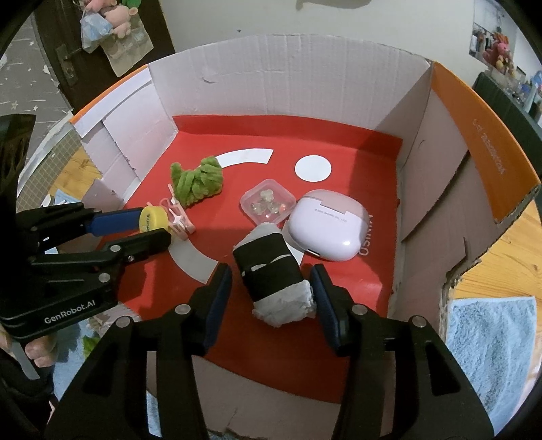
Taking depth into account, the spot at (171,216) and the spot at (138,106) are 141 mm apart.
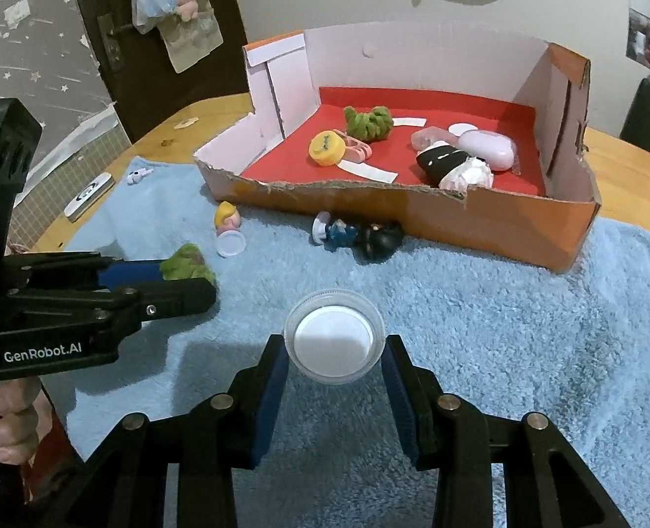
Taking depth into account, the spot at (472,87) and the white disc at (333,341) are 298 mm apart.
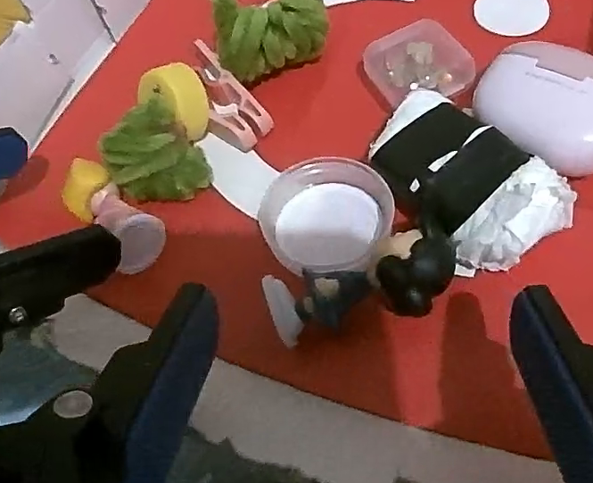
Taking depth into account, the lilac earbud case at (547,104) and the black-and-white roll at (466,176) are 35 mm apart.
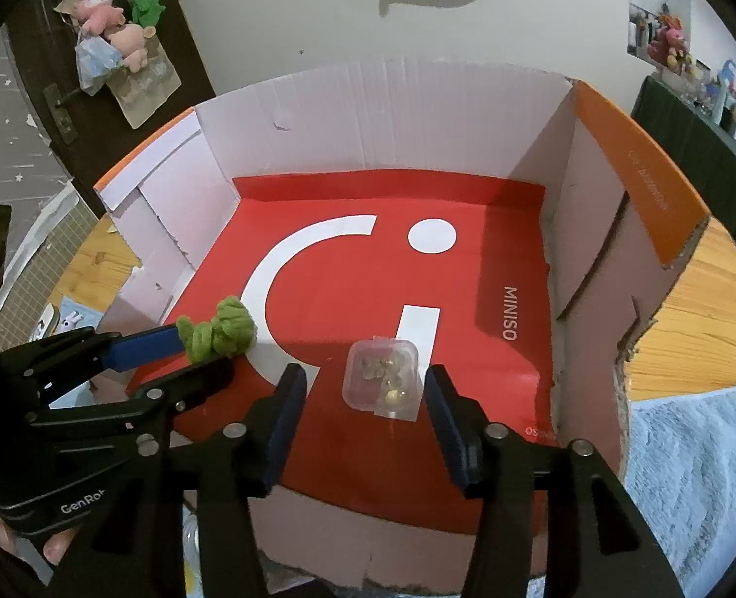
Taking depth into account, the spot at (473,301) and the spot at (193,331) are 158 mm apart.
